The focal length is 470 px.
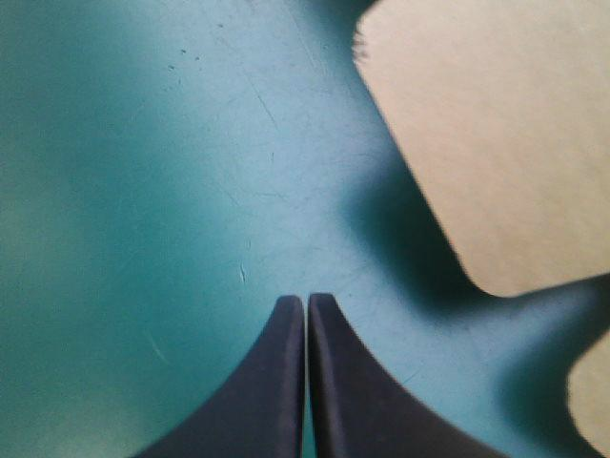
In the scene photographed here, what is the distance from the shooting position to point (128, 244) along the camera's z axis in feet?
0.844

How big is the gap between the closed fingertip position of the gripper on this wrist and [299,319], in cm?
2.1

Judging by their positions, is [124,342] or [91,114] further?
[91,114]

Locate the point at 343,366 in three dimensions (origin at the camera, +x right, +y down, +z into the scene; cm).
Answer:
(0.7, 2.8, 8.2)

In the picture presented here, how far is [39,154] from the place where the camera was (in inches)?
10.90

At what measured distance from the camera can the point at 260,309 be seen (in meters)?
0.244

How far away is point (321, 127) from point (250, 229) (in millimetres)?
76

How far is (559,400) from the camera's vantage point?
8.99 inches

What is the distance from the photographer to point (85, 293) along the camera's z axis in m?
0.248

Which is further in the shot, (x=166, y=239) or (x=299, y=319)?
(x=166, y=239)

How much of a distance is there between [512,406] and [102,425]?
195mm

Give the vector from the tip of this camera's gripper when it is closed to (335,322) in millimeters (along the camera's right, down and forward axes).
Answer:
(6, -7, -21)

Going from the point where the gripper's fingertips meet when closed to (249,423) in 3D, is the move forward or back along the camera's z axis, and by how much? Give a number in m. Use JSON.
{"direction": "back", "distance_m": 0.054}

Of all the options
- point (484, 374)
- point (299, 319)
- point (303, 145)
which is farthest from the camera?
point (303, 145)

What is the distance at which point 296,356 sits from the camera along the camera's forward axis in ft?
0.287

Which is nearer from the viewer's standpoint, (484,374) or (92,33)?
(484,374)

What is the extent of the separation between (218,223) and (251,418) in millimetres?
199

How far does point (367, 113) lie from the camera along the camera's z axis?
285 mm

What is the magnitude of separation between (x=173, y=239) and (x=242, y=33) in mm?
143

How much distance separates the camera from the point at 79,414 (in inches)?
8.95

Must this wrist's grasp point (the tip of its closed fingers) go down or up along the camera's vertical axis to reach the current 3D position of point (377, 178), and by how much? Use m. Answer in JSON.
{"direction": "up", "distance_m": 0.047}

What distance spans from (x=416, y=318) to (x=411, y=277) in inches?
0.84

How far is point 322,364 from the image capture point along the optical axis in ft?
0.276

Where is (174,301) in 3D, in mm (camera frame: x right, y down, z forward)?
(-66, 50, 246)

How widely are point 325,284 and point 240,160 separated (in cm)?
8.7

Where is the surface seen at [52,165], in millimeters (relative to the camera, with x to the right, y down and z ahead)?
(-143, -23, 274)

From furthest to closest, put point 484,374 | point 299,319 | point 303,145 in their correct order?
point 303,145
point 484,374
point 299,319
